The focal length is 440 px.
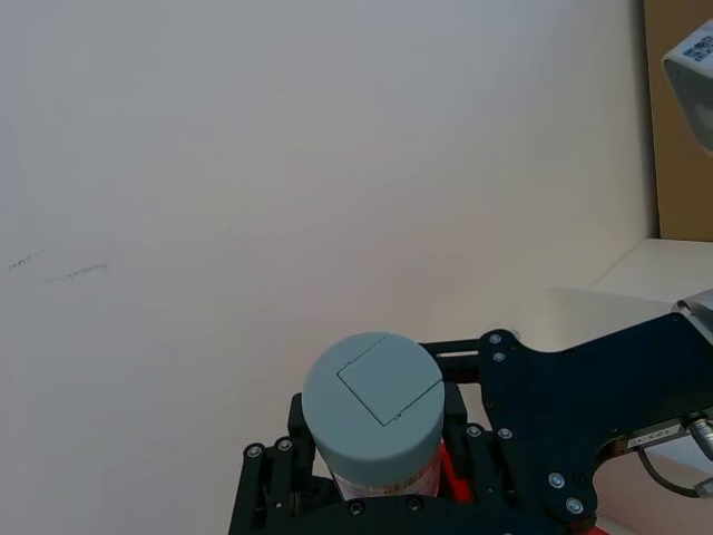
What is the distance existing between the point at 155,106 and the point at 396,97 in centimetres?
24.8

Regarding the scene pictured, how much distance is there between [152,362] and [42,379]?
7.6cm

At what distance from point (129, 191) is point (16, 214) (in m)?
0.08

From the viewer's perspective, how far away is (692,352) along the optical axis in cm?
18.9

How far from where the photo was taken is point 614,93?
0.72 meters

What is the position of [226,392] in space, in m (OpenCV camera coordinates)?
(-0.123, 0.123, 0.409)

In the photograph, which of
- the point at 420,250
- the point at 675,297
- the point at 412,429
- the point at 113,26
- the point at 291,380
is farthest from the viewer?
the point at 675,297

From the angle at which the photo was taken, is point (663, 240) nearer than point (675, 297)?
No

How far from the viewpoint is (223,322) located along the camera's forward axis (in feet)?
1.32

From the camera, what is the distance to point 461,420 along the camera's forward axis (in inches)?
6.70

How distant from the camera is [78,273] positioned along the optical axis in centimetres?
33.4

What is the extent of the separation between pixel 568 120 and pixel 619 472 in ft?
1.65

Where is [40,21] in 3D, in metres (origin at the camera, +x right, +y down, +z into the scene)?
(-0.222, -0.168, 0.305)

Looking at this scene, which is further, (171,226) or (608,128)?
(608,128)

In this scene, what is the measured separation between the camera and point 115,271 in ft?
1.14

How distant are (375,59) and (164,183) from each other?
25.1 centimetres

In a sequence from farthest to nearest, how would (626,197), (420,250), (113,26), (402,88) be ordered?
(626,197), (420,250), (402,88), (113,26)

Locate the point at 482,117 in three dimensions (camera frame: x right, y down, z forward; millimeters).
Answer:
(158, -182, 556)

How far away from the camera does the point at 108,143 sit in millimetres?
336

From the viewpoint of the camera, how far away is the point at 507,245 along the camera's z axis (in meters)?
0.61

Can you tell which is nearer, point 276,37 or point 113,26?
point 113,26

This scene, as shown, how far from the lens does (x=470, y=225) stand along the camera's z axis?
0.57 m

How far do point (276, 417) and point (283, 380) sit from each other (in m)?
0.04
